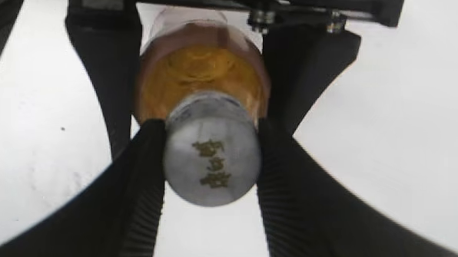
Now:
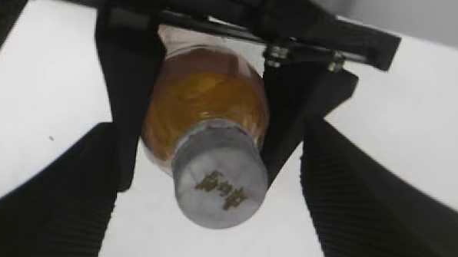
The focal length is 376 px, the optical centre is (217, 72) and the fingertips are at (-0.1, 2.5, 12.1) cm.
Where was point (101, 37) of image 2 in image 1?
[71, 22]
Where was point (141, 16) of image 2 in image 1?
out of view
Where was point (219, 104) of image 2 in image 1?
[211, 78]
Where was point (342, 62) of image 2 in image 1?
[342, 22]
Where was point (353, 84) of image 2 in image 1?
[356, 44]
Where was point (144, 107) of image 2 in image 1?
[132, 87]
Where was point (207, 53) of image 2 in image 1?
[195, 27]
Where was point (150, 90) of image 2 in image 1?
[134, 69]
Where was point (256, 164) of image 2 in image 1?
[245, 133]
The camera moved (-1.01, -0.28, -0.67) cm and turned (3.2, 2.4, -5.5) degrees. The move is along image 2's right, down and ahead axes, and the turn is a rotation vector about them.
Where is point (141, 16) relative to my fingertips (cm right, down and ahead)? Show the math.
Same point in image 1: out of view, so can't triangulate
Depth by eye ~ 14.4 cm
Right of the camera = (x - centre x) * depth / focal length = (141 - 217) * 14.4 / 376 = -2.9 cm
Down from the camera = (y - centre y) * depth / focal length = (16 - 72) * 14.4 / 376 = -2.1 cm
Offset = (right, down, depth) - fingertips = (-2.9, -2.1, 14.4) - (-0.1, 2.5, 12.1) = (-2.8, -4.6, 2.3) cm
Between the fingers? no
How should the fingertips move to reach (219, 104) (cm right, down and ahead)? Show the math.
Same point in image 1: (211, 78)
Lens distortion: small
Corrected for the turn = (211, 78) rotated by (-3.2, -2.4, 5.5) degrees = (194, 98)
Shift in x = 194 - 219 = -25 px
Pixels from centre = 194 - 217 = -23 px
Depth = (focal length * move right - pixels from centre * move ahead) / shift = (376 * (-1.01) - (-23) * (-0.67)) / (-25) = (-379.76 - 15.41) / (-25) = -395.17 / (-25) = 15.8 cm
Right of the camera = (x - centre x) * depth / focal length = (219 - 217) * 15.8 / 376 = 0.1 cm
Down from the camera = (y - centre y) * depth / focal length = (104 - 72) * 15.8 / 376 = 1.3 cm
Offset = (right, down, depth) - fingertips = (0.1, 1.3, 15.8) - (-0.1, 2.5, 12.1) = (0.2, -1.2, 3.7) cm
Between the fingers? no
